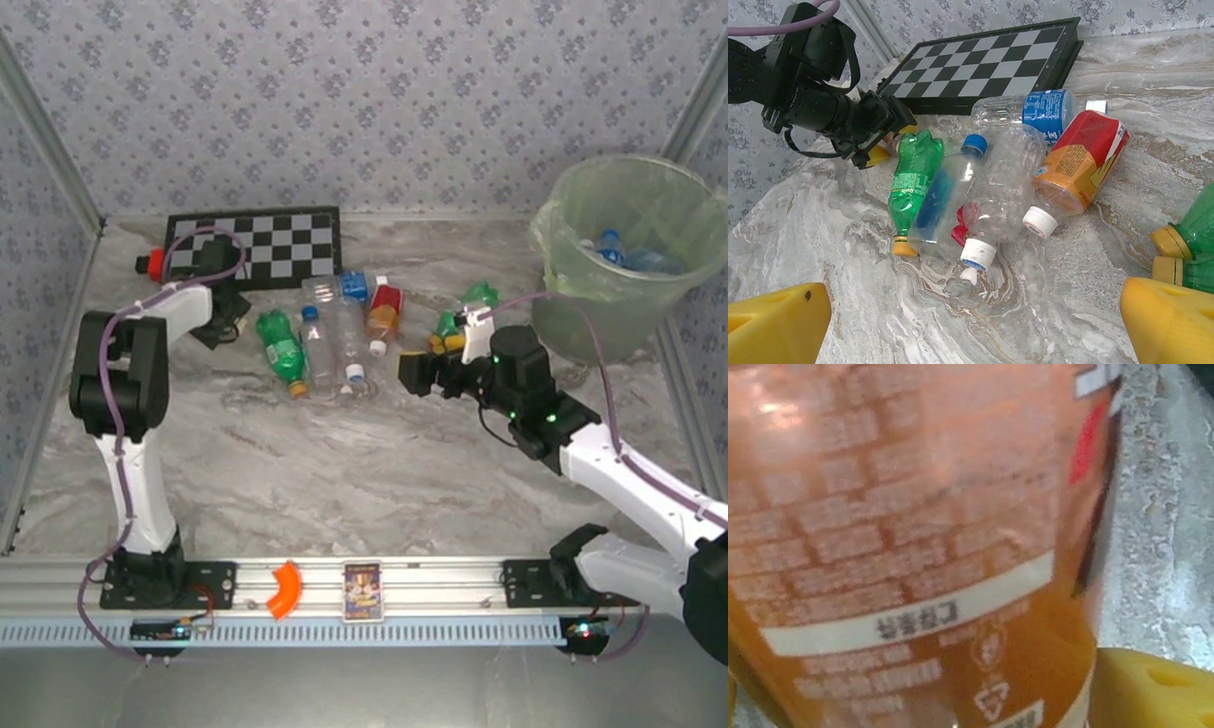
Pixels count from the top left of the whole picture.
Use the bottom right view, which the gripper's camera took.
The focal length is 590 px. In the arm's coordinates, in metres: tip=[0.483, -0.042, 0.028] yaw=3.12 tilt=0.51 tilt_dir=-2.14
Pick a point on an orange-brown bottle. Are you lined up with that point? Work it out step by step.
Orange-brown bottle: pixel (862, 403)
Going straight down, the gripper lands at: (907, 684)
Gap right in the image ≈ -0.015 m
Gap up in the image ≈ 0.041 m
Image right, in the arm's axes = (cos(yaw), sin(yaw)) = (cos(3.12), sin(3.12)) = (-1.000, 0.022)
Image up, in the arm's axes = (-sin(yaw), cos(yaw)) = (-0.022, -1.000)
Move = gap right * image right + gap up * image up = -0.015 * (-1.000, 0.022) + 0.041 * (-0.022, -1.000) = (0.014, -0.041) m
New position = tip + move = (0.483, -0.042) + (0.014, -0.041) = (0.497, -0.083) m
Length of the move = sqrt(0.014^2 + (-0.041)^2) = 0.043 m
Lined up (within 0.02 m)? 0.043 >= 0.02, so no
